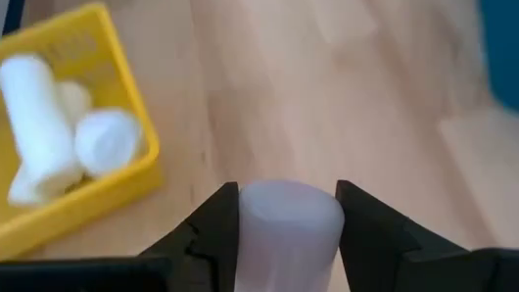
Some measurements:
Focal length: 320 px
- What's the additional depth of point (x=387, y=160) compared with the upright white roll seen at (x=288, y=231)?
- 4.4 inches
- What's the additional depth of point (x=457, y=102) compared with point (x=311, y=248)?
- 4.8 inches
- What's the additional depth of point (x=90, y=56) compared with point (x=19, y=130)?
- 1.5 inches
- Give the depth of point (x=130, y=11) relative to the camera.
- 10.4 inches
